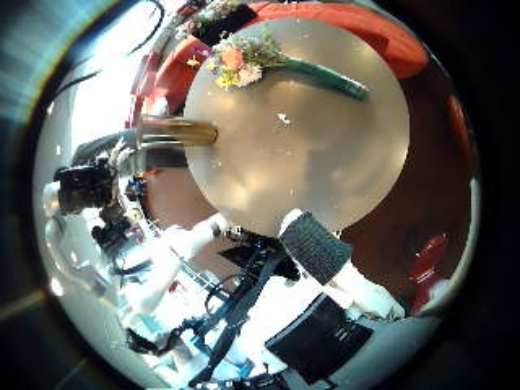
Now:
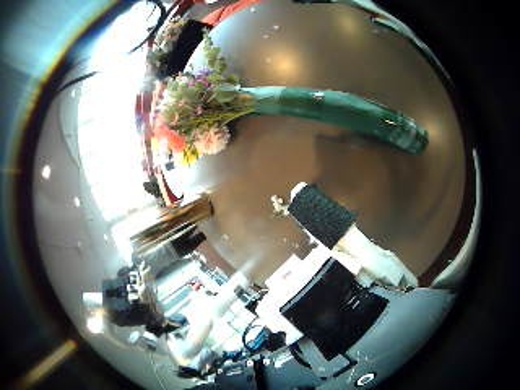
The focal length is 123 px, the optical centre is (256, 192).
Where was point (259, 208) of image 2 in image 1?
[265, 125]
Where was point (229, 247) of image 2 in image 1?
[219, 177]
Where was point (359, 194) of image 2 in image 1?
[331, 114]
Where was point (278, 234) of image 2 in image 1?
[275, 146]
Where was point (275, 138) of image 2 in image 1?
[289, 83]
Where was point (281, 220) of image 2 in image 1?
[281, 132]
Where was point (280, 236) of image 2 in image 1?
[277, 147]
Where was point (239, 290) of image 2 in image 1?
[217, 228]
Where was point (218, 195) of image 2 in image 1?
[229, 121]
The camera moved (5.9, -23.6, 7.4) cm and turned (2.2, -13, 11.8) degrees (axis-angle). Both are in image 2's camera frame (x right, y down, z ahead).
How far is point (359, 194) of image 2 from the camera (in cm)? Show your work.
Match in image 1: (331, 114)
Lens distortion: too large to triangulate
Depth: about 13.8 cm
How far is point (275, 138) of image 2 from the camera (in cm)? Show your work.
Match in image 1: (289, 83)
Lens distortion: too large to triangulate
Depth: about 18.8 cm
